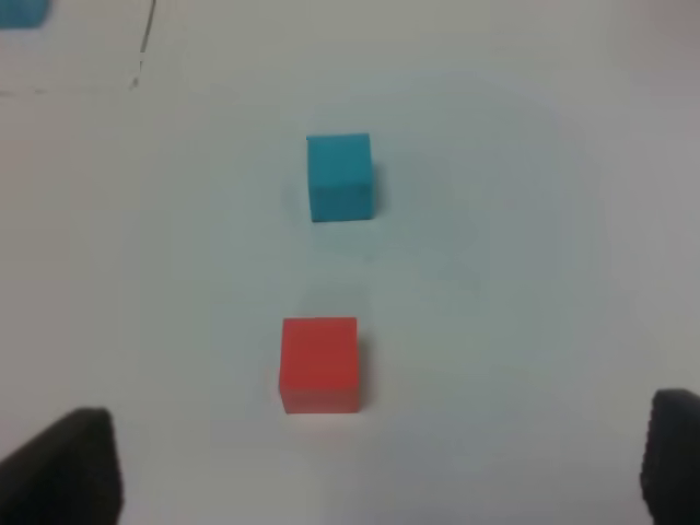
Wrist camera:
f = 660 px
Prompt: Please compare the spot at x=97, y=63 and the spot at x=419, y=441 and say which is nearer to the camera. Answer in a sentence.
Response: Between the spot at x=97, y=63 and the spot at x=419, y=441, the one that comes first in depth is the spot at x=419, y=441.

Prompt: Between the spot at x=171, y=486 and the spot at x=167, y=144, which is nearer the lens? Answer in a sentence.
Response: The nearer to the camera, of the spot at x=167, y=144 and the spot at x=171, y=486, is the spot at x=171, y=486.

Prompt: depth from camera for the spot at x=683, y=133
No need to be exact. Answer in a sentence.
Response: From the viewpoint of this photo, the spot at x=683, y=133 is 17 inches away.

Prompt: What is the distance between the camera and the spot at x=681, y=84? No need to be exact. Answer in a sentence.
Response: From the lens, the spot at x=681, y=84 is about 18 inches away.

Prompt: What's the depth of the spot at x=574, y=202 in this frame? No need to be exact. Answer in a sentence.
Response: In camera coordinates, the spot at x=574, y=202 has a depth of 16 inches.

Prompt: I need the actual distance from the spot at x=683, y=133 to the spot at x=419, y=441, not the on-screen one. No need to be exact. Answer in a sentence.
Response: The real-world distance between the spot at x=683, y=133 and the spot at x=419, y=441 is approximately 11 inches.

